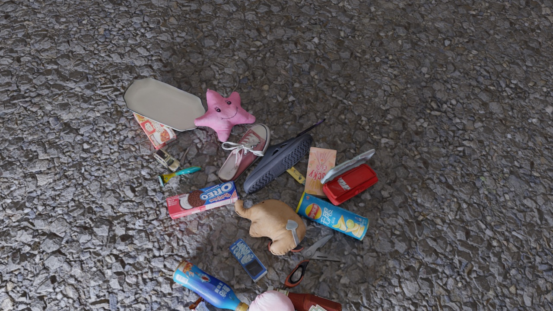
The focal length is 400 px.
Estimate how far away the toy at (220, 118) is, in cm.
129.1
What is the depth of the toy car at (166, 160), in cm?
123.8
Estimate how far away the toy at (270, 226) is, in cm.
115.5
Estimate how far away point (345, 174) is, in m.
1.145
